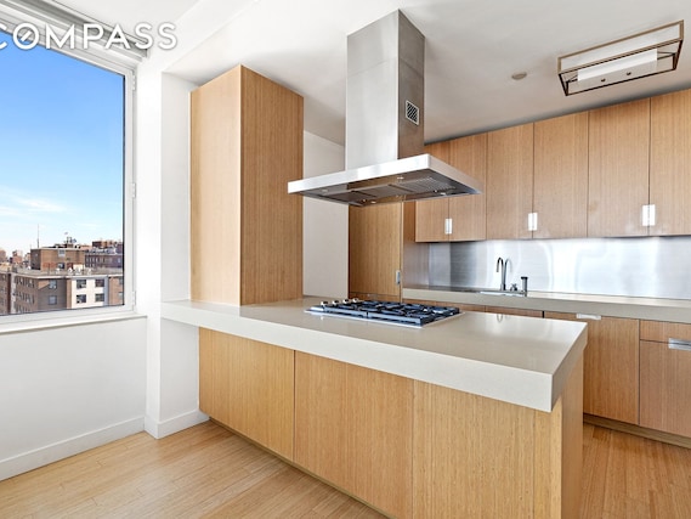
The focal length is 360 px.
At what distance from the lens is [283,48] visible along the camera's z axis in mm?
2099

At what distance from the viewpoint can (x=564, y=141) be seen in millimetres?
2982

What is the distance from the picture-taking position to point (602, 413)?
2.55 metres

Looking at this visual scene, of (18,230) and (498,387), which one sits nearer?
(498,387)

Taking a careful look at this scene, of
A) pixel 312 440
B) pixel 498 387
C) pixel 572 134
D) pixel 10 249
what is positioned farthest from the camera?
pixel 572 134

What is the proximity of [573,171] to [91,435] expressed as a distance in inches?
158

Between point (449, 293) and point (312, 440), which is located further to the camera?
point (449, 293)

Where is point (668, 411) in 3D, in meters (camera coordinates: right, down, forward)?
(2.12, 0.99, 2.33)

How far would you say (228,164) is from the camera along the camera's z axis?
92.2 inches

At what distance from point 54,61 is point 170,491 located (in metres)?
2.72

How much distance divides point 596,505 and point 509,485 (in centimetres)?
97

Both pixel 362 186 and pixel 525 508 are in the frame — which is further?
pixel 362 186

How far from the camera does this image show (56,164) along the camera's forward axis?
236 cm

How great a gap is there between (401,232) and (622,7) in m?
2.29

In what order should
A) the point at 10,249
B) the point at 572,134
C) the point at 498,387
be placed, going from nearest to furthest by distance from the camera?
the point at 498,387 → the point at 10,249 → the point at 572,134

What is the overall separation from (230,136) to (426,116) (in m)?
1.69

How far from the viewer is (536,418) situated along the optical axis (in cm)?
118

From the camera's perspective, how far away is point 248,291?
7.59ft

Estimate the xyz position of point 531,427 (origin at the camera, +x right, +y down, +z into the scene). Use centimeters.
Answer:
(62, 56, 119)

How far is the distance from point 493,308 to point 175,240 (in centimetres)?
257

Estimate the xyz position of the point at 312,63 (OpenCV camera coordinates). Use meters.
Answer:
(-0.21, -1.23, 2.27)

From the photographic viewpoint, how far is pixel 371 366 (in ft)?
4.36

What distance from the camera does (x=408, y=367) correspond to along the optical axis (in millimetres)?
1223
